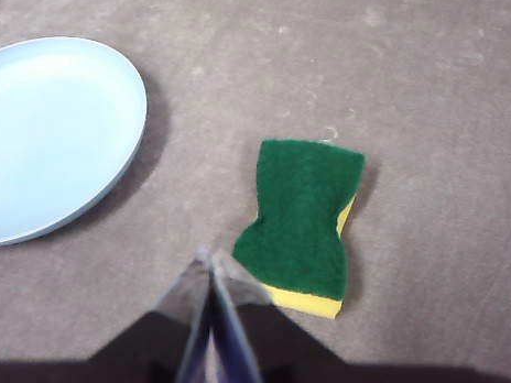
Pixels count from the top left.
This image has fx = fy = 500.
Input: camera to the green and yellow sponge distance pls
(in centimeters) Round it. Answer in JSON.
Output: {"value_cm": 30}
